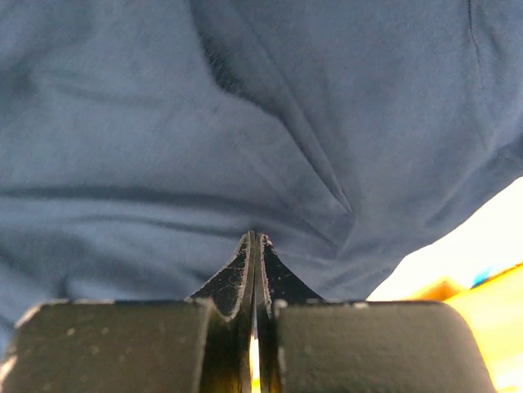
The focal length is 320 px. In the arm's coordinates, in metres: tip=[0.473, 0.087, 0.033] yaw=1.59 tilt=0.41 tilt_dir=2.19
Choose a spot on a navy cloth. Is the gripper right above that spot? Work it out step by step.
Navy cloth: pixel (347, 130)
Spot straight below the gripper: (243, 217)
Offset right in the image ≈ 0.054 m
Offset up in the image ≈ 0.040 m
Image right, in the arm's axes = (cos(yaw), sin(yaw)) = (cos(1.59), sin(1.59)) = (-0.019, 1.000)
Image up, in the arm's axes = (-sin(yaw), cos(yaw)) = (-1.000, -0.019)
Move = offset right · image right + offset up · image up = 0.054 · (-0.019, 1.000) + 0.040 · (-1.000, -0.019) = (-0.041, 0.053) m
Goal = tip + move = (0.473, 0.087) + (-0.041, 0.053) = (0.432, 0.140) m
Distance to move = √((-0.041)² + 0.053²) = 0.067 m
Lined up (within 0.02 m)? 0.067 ≥ 0.02, so no
